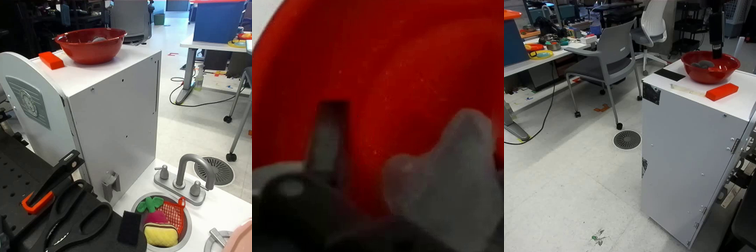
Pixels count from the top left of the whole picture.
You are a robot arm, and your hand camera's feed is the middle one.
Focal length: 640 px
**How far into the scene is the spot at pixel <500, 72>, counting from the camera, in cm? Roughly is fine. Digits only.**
22

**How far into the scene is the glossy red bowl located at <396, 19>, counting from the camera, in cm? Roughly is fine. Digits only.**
22

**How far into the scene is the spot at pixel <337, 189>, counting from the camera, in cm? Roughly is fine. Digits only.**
13

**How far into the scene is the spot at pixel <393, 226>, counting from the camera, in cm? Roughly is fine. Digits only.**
10

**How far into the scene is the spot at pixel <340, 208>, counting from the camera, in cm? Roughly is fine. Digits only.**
11

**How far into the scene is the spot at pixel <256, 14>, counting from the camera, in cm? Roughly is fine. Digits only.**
24

